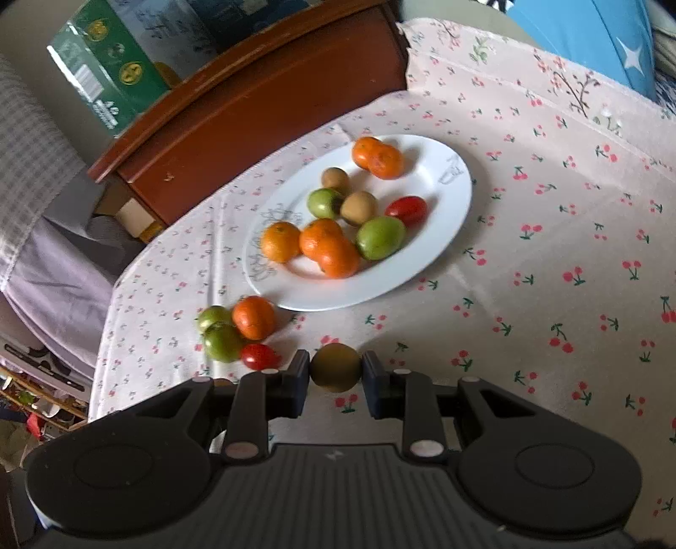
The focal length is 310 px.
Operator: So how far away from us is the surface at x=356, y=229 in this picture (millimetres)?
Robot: 246 millimetres
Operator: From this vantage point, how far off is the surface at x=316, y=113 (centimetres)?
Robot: 38.7 centimetres
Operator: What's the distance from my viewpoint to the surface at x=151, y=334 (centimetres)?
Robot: 31.1 centimetres
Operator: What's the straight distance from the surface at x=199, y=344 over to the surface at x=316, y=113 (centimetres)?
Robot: 32.8 centimetres
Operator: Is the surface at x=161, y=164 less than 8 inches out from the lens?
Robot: no
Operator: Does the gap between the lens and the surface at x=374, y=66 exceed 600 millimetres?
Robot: no
